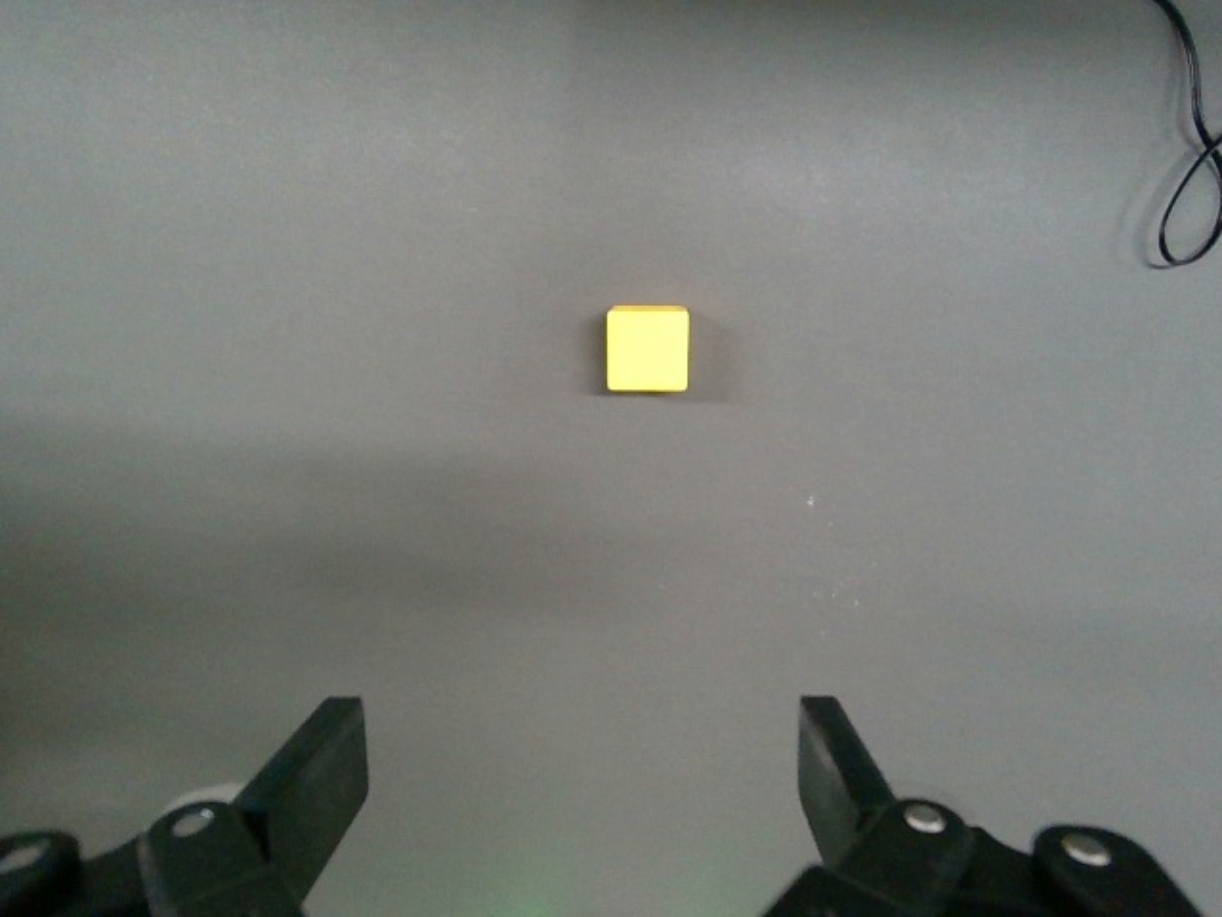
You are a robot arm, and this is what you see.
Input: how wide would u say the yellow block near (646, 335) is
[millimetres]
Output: 50 millimetres
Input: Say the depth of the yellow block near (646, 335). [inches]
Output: 18.0 inches
